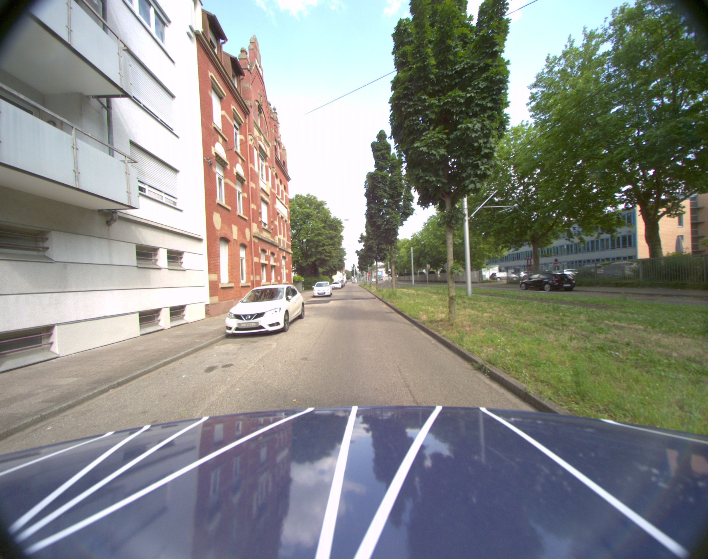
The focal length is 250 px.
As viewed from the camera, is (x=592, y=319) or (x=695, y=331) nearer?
(x=695, y=331)

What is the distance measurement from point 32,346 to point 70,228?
2.66 meters

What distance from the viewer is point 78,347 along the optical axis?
5.82m

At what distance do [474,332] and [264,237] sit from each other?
52.3 feet

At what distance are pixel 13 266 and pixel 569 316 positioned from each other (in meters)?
13.9

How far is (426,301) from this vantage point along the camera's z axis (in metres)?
15.0

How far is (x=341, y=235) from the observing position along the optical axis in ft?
156

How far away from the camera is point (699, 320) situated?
6.81 m

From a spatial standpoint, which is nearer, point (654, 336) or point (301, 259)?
point (654, 336)

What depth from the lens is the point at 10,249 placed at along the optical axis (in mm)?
4882

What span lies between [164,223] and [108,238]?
88.1 inches

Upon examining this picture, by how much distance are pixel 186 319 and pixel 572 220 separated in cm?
3298

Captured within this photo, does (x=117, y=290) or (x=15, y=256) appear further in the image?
(x=117, y=290)

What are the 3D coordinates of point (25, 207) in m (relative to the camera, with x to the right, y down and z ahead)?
(-6.61, -1.49, 4.98)

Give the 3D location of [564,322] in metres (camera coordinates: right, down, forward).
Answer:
(6.11, 1.18, 7.25)

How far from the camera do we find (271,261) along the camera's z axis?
19.7m

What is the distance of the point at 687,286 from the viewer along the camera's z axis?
47.8 ft

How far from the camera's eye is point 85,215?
612 centimetres

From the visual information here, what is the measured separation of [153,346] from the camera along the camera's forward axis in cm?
685

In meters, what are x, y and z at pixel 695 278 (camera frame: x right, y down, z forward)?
(19.87, -0.22, 14.52)

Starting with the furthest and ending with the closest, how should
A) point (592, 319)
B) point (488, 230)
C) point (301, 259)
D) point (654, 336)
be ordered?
point (301, 259) → point (488, 230) → point (592, 319) → point (654, 336)

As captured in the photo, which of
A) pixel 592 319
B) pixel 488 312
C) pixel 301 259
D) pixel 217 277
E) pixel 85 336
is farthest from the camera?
pixel 301 259

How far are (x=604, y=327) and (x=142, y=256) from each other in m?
13.4
